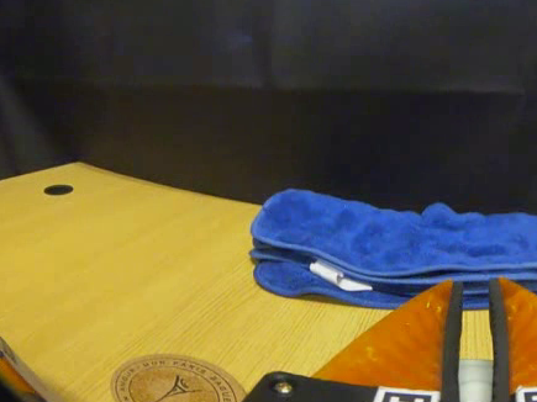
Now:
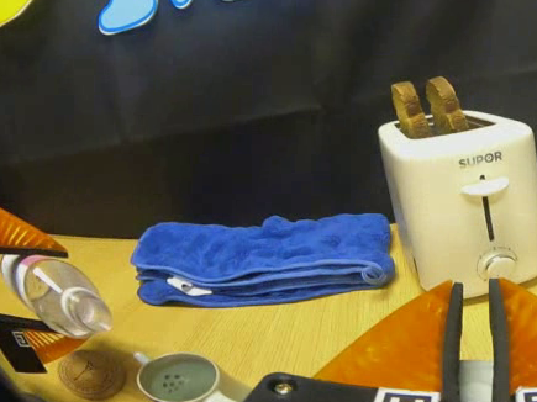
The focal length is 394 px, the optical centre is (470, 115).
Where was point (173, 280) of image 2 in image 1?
[318, 267]
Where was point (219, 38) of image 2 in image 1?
out of view
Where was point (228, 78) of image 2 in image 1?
[427, 39]
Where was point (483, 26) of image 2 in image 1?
out of view
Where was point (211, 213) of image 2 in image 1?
[354, 187]
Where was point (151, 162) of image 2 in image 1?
[294, 115]
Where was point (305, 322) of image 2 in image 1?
hidden
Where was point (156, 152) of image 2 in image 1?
[305, 105]
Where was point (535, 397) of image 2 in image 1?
on the gripper
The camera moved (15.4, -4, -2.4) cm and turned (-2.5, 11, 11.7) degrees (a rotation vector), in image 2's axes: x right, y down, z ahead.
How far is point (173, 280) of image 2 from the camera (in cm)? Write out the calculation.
Same point in image 1: (318, 267)
Lens distortion: too large to triangulate
Estimated depth ≈ 28.9 cm
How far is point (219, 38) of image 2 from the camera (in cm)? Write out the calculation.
Same point in image 1: out of view, so can't triangulate
Estimated depth ≈ 41.6 cm
